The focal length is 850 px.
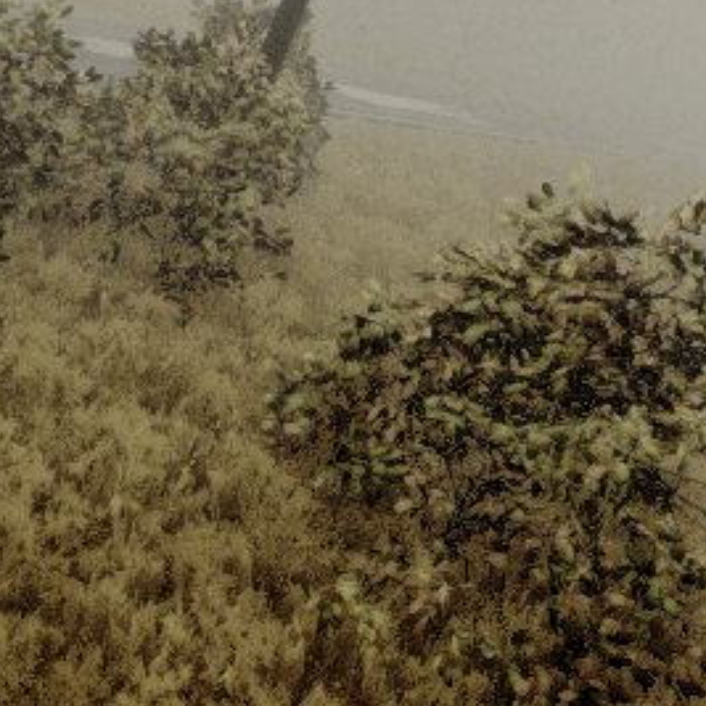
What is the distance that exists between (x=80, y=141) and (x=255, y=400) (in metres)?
3.55

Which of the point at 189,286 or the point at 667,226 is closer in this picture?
the point at 667,226

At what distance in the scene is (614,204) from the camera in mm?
20899

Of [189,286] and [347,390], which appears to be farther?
[189,286]

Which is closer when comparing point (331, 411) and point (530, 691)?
point (530, 691)

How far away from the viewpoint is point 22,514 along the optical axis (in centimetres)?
436

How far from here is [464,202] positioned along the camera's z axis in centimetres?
1378

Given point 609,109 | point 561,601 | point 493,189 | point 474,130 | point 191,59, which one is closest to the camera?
point 561,601

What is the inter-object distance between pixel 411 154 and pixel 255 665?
14.1 m

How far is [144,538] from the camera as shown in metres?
5.49

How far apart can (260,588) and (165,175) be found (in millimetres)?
4227

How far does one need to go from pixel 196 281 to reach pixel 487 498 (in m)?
3.64

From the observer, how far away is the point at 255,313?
7735 millimetres

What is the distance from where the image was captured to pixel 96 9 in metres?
24.3

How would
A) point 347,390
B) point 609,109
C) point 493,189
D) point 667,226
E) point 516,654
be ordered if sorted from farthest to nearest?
point 609,109 > point 493,189 > point 347,390 > point 516,654 > point 667,226

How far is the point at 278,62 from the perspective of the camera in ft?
28.0

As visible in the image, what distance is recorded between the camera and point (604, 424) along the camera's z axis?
4.35m

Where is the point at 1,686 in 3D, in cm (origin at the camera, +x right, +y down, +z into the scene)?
(-164, 151, 413)

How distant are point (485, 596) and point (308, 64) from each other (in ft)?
26.5

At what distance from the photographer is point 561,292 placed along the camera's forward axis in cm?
447

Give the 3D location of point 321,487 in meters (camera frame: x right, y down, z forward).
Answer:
(-0.23, 0.86, 5.90)

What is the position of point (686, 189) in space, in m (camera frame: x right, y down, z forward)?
(11.11, -5.67, 28.16)

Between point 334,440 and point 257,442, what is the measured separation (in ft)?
1.84
